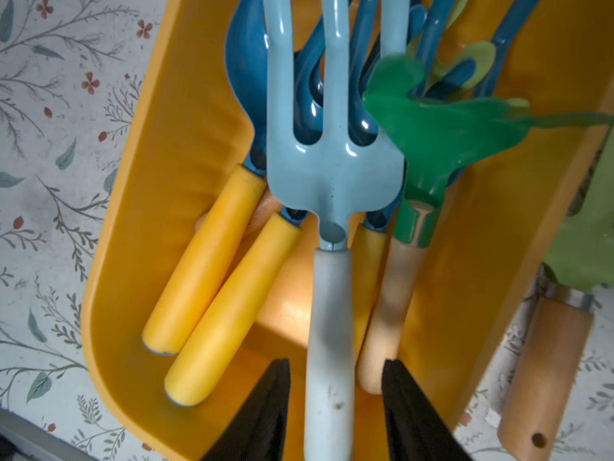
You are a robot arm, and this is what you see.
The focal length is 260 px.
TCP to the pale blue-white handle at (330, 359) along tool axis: 2 cm
